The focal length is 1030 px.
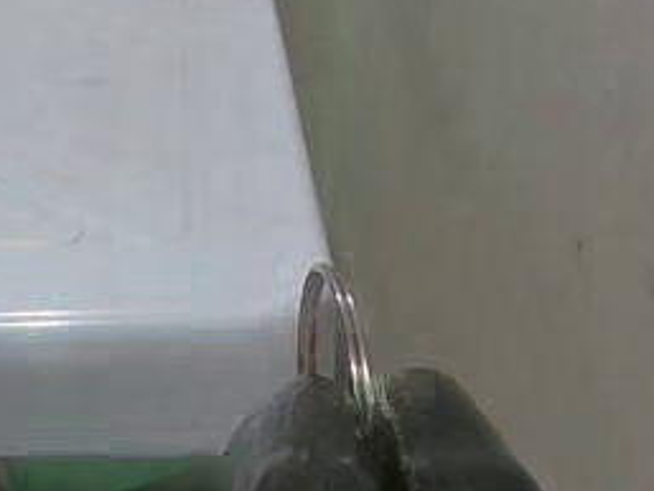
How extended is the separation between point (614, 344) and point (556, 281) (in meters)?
0.060

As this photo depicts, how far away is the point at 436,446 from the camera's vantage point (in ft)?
0.250

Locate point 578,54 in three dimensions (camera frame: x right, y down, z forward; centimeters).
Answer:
(9.8, -7.3, 41.4)

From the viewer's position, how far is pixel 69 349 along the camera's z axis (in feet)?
0.773

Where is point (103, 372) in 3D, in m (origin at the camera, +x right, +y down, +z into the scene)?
(-0.053, 0.030, 0.239)

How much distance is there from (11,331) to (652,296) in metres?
0.216

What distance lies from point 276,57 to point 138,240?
0.129m

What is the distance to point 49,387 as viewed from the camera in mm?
239

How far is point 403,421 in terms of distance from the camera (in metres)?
0.082

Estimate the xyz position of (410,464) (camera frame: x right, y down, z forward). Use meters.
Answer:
(0.006, 0.016, 0.075)

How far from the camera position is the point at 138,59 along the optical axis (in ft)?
1.181

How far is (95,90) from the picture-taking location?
13.31 inches

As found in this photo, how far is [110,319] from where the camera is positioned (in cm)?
23.5

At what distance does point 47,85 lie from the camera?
34.0 centimetres

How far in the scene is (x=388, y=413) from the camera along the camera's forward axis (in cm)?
8.4

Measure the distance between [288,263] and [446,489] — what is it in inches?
7.29

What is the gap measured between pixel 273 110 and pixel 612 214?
0.441ft

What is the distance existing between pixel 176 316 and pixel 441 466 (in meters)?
0.169
